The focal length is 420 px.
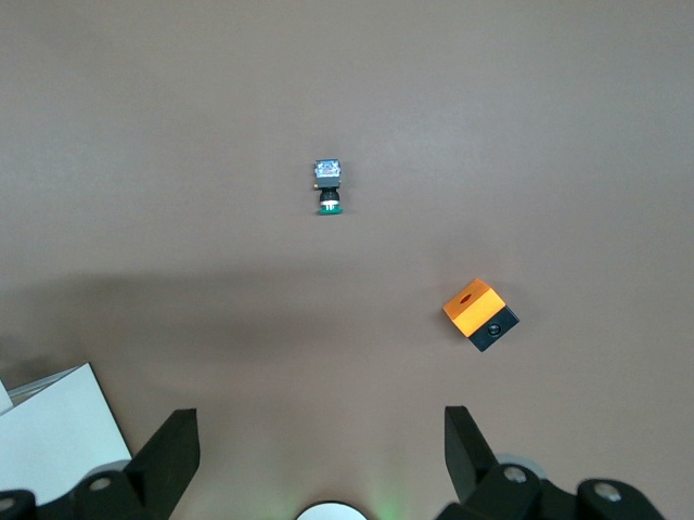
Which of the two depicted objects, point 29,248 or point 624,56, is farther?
point 29,248

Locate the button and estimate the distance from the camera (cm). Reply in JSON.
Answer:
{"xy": [328, 187], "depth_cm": 62.1}

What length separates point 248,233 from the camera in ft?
2.152

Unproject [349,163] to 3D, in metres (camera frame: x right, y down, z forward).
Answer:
(0.000, -0.149, 0.635)

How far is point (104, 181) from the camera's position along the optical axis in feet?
2.124

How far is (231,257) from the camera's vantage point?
663mm

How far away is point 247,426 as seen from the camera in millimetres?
710

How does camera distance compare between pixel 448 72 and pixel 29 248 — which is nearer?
pixel 448 72

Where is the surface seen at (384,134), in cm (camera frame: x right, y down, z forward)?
(5.2, -19.0, 62.7)

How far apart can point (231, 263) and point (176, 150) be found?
192 mm

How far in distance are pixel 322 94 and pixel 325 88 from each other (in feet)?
0.034

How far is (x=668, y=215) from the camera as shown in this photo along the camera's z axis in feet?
2.082

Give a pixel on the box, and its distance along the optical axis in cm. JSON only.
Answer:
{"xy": [479, 314], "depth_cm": 58.9}

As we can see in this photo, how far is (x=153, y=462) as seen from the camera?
0.378 ft

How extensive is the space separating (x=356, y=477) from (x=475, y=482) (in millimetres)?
682

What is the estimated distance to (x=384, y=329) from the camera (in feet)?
2.220

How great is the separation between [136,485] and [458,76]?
2.089 feet

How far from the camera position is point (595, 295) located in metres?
0.658
